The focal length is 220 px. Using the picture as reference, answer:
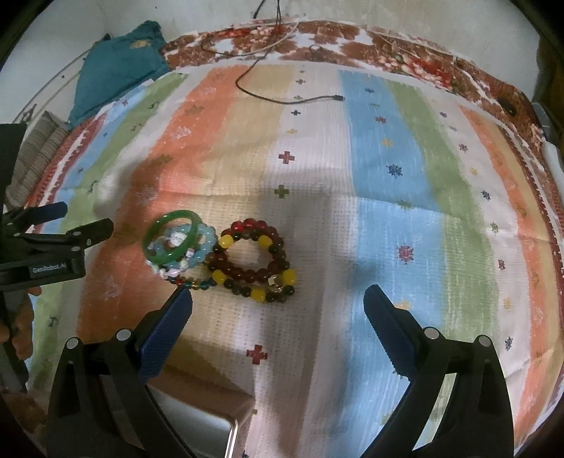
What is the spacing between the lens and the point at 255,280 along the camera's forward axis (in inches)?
7.83

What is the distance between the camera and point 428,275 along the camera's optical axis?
7.37 inches

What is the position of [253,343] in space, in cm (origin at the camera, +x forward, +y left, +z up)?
(17.4, 2.4, -10.1)

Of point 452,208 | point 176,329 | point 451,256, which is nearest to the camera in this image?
point 176,329

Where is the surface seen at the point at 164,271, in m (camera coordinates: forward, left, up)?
(0.196, 0.120, -0.041)

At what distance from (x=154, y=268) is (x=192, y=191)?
104mm

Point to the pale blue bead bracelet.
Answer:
(206, 243)

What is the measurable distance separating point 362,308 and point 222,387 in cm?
14.9

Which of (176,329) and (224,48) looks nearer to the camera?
(176,329)

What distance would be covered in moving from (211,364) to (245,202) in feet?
0.571

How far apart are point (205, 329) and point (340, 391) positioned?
0.444ft

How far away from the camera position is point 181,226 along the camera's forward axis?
231mm

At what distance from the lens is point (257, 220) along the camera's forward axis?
22.6cm

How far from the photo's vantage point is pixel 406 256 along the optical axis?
0.197 m

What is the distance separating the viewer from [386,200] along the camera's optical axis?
0.226 m

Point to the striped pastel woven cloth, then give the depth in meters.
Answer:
(387, 176), 0.242 meters

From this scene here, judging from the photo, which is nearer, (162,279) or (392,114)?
(162,279)

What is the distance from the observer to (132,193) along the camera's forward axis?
0.838 feet

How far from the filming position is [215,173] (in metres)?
0.261
